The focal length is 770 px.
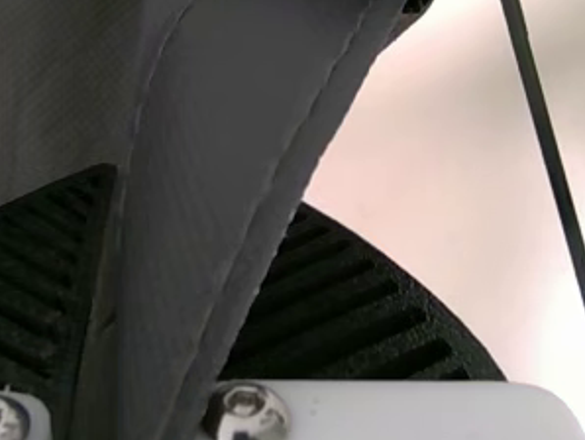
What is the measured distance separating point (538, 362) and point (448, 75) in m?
0.19

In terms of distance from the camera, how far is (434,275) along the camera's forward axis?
0.47 m

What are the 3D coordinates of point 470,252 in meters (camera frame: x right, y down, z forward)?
(0.108, 0.019, 0.492)

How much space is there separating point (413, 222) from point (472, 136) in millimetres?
75

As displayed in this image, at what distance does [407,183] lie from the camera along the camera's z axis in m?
0.47

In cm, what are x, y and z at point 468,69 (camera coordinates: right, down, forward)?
(11.2, -9.7, 49.6)

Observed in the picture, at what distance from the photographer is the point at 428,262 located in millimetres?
472

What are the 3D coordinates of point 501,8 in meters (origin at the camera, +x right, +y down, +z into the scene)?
(0.140, -0.142, 0.515)

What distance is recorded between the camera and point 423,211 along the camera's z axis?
1.547 ft

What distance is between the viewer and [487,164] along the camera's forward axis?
0.50 m

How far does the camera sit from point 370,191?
17.67 inches

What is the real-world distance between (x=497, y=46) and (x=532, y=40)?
0.04m

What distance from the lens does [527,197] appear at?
1.714 feet

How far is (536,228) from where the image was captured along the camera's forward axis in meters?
0.53

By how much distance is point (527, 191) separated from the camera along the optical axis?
0.52 metres
